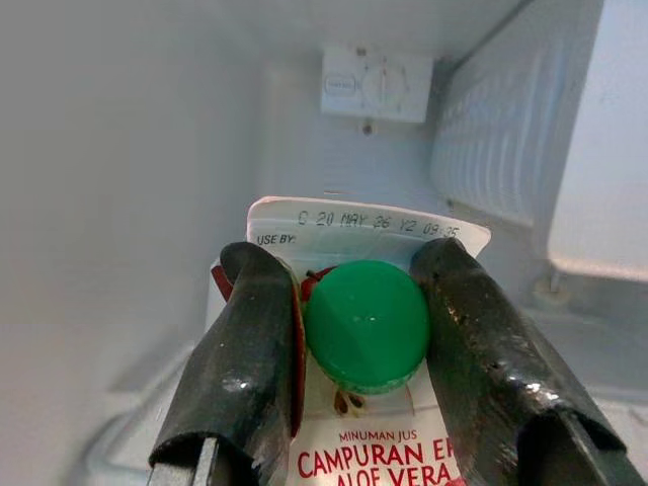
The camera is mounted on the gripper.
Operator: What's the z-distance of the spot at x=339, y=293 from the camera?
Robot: It's roughly 86 millimeters from the lens.
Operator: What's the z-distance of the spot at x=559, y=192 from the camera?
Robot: It's roughly 108 millimeters from the lens.
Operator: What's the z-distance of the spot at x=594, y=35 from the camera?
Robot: It's roughly 103 millimeters from the lens.
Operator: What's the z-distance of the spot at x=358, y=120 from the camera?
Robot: It's roughly 360 millimeters from the lens.
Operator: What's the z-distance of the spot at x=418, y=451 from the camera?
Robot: It's roughly 92 millimeters from the lens.
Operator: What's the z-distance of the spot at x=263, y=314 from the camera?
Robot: It's roughly 69 millimeters from the lens.
